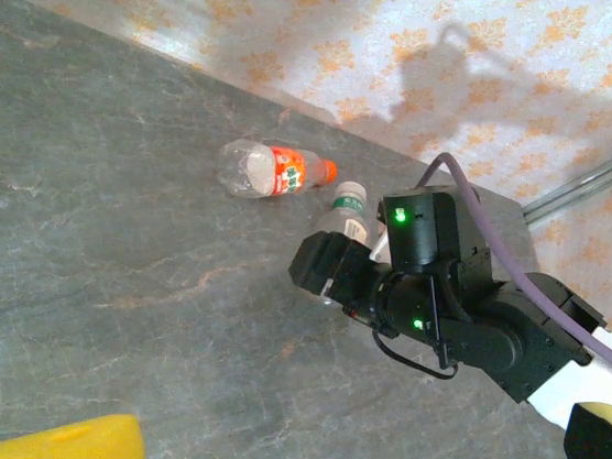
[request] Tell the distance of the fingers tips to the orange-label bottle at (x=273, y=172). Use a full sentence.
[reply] From the end effector fingertips to the orange-label bottle at (x=273, y=172) it is 0.411 meters.
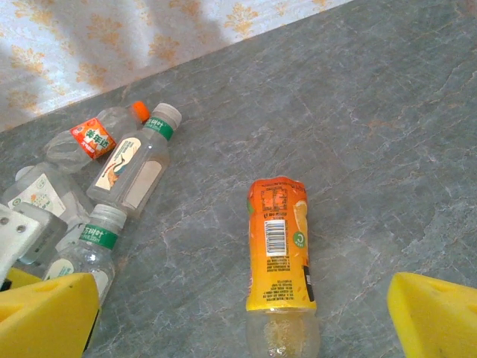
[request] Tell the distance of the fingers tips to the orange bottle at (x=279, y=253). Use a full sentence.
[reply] From the end effector fingertips to the orange bottle at (x=279, y=253) it is 0.173 meters.
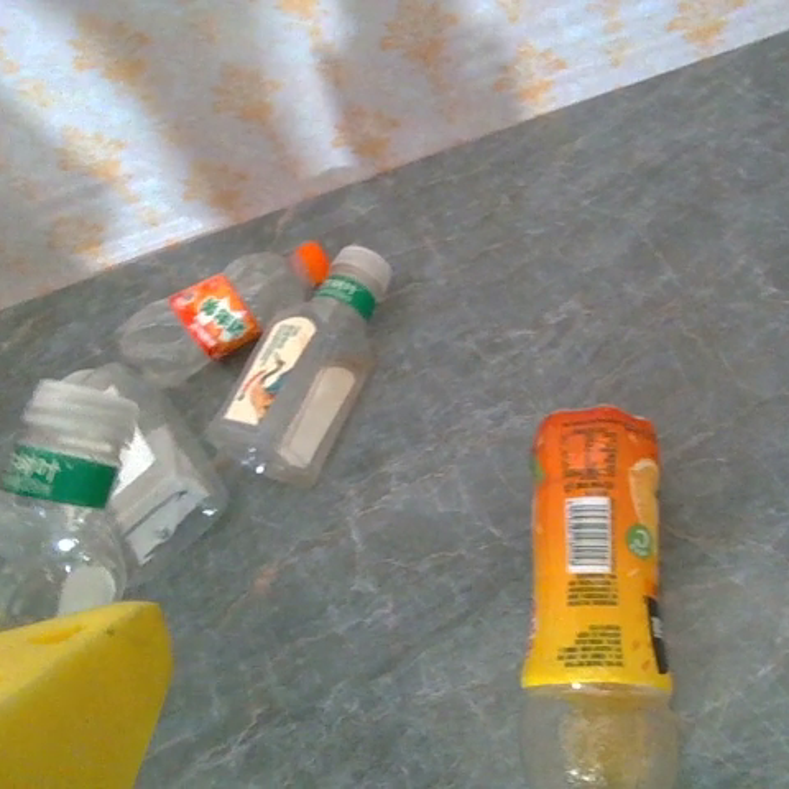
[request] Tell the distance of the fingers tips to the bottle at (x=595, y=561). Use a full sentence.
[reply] From the end effector fingertips to the bottle at (x=595, y=561) it is 0.188 meters.
